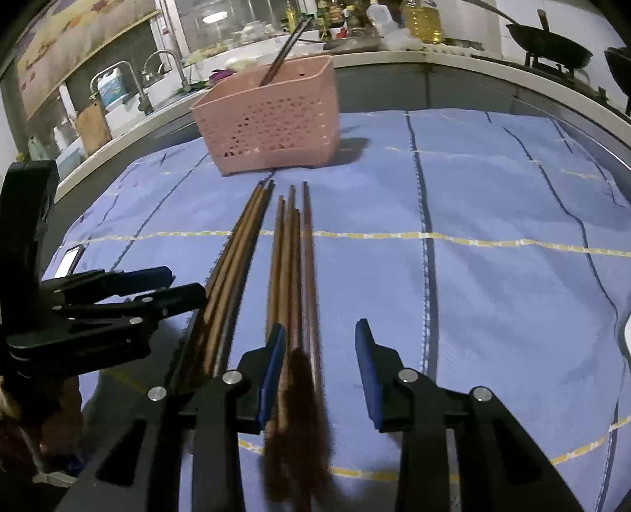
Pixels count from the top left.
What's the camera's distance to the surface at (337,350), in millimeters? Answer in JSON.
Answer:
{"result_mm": 134}
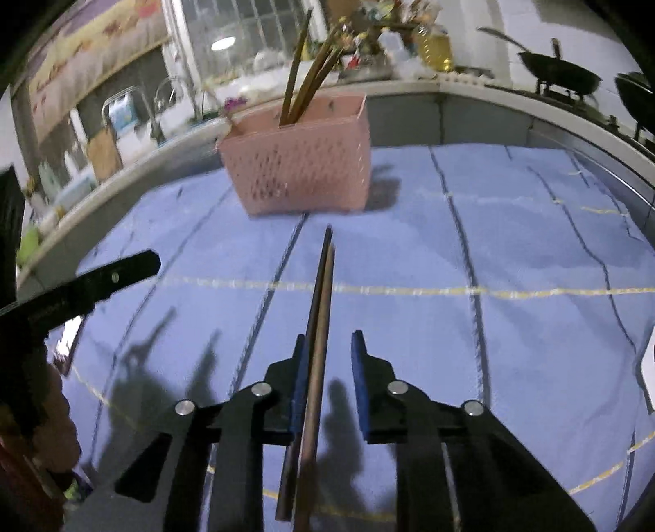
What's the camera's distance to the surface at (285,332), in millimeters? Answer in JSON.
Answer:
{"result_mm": 181}
